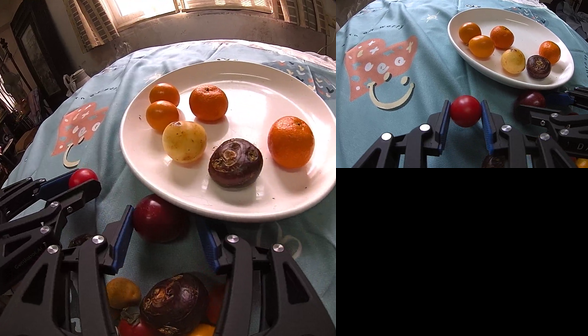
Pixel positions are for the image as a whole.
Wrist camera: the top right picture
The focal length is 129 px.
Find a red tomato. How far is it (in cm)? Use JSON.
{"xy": [466, 110], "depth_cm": 10.4}
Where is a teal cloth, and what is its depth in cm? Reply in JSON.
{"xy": [381, 63], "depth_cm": 17.4}
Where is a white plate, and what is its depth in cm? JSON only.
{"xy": [561, 74], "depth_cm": 18.1}
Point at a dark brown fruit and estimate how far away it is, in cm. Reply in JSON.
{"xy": [538, 67], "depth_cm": 17.2}
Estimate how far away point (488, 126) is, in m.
0.084
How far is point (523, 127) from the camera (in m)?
0.134
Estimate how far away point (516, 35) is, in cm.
27.1
